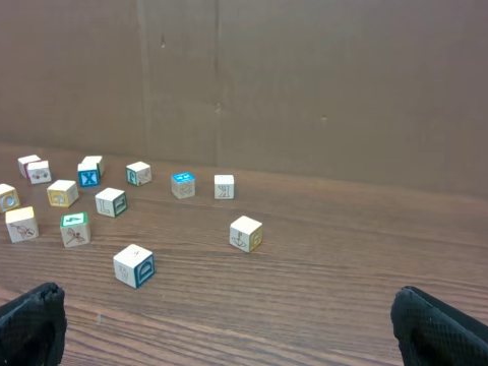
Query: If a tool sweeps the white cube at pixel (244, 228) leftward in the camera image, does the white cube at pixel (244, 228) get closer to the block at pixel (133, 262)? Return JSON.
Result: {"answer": "yes"}
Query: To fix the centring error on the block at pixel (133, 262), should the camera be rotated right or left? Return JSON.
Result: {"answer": "left"}
